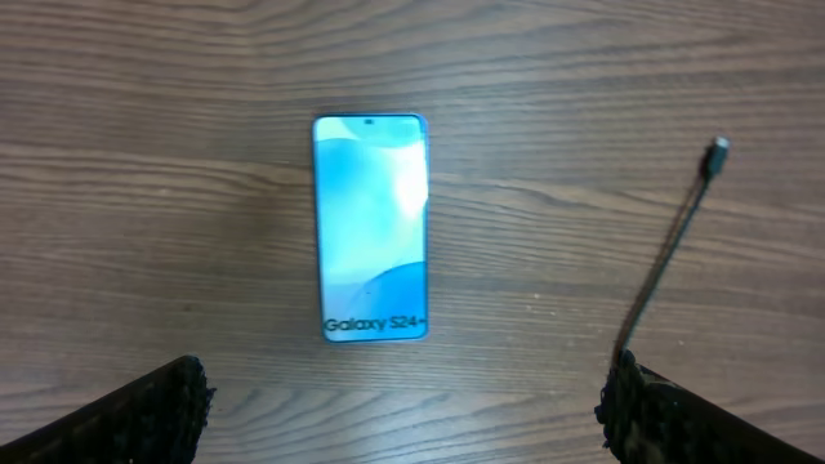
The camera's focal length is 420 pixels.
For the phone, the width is 7.4 centimetres.
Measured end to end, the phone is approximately 15.6 centimetres.
